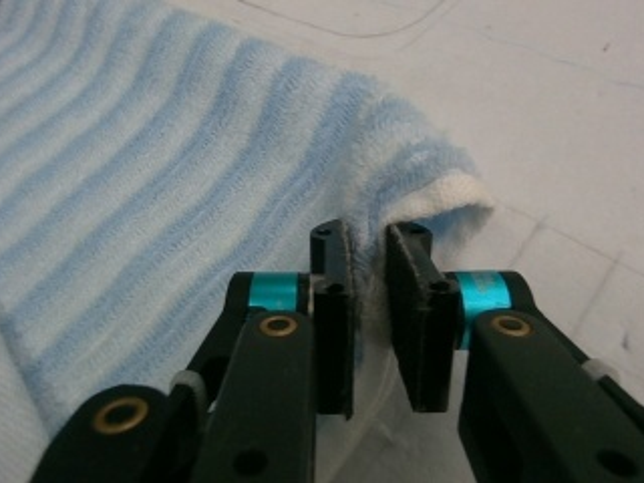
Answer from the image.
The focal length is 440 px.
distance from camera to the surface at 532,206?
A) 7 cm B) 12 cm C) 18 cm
B) 12 cm
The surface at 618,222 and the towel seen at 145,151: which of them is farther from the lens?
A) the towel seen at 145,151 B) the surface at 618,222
A) the towel seen at 145,151
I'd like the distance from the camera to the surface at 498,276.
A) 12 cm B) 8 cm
B) 8 cm
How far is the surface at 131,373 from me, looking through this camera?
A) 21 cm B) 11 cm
B) 11 cm
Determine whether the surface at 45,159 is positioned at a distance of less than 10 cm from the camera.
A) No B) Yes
A) No
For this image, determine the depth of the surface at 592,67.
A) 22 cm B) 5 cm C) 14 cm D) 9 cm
C) 14 cm
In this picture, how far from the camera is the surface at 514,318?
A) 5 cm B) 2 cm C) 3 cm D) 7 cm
D) 7 cm
